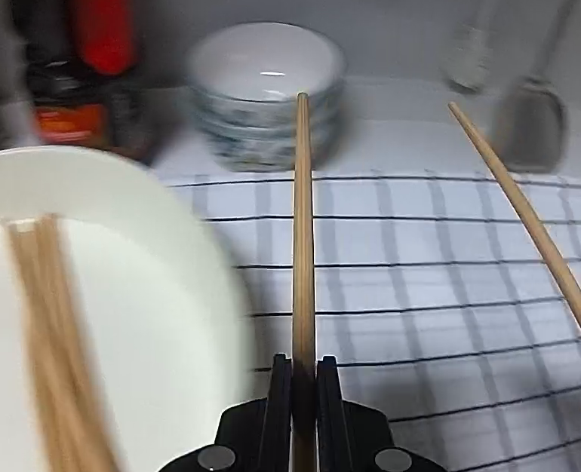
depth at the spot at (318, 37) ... 0.353m.
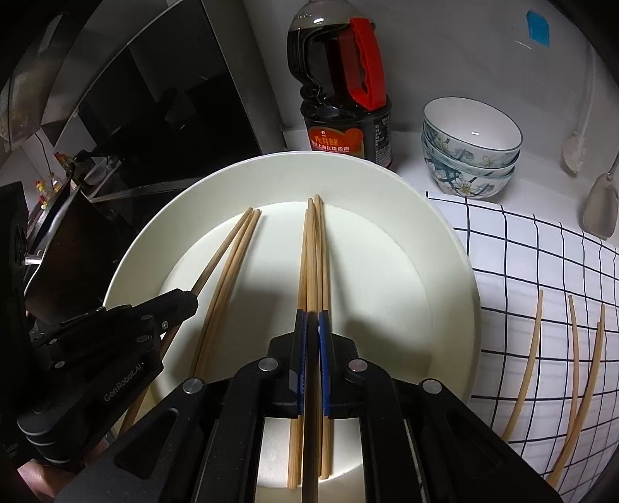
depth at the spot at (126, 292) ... 0.183m.
